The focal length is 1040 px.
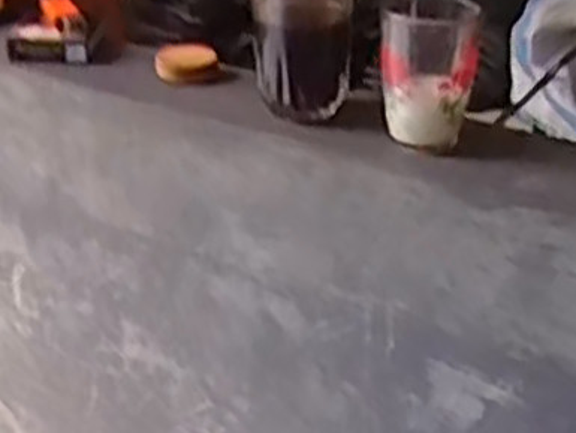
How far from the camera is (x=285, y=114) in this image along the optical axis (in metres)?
0.724

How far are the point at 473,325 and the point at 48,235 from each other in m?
0.382

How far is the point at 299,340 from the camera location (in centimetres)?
77.0

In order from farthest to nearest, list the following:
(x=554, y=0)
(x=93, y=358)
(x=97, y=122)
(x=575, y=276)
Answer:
(x=554, y=0)
(x=93, y=358)
(x=97, y=122)
(x=575, y=276)

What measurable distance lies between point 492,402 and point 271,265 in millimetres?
187

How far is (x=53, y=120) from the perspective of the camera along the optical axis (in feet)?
2.728

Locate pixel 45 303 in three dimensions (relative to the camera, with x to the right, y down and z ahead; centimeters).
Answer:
(-20.7, 7.4, 91.9)

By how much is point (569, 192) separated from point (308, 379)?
0.869 ft

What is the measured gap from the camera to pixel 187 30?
207.9 centimetres

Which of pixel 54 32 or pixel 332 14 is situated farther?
pixel 54 32

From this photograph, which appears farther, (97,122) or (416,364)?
(97,122)

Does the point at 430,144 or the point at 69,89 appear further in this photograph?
the point at 69,89

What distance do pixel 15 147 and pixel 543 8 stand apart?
3.917 feet

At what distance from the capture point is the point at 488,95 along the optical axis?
1918 millimetres

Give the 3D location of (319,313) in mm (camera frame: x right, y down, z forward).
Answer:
(23, 70, 751)

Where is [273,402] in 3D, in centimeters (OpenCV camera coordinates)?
(-1.1, 14.2, 80.7)

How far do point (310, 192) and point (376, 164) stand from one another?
0.053 m

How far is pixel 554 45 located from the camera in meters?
1.762

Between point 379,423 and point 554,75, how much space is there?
3.597 feet

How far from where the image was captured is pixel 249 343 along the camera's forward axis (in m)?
0.800

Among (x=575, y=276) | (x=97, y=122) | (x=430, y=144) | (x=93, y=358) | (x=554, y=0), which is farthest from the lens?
(x=554, y=0)

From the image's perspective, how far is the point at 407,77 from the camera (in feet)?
2.184

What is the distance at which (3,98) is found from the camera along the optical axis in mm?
846
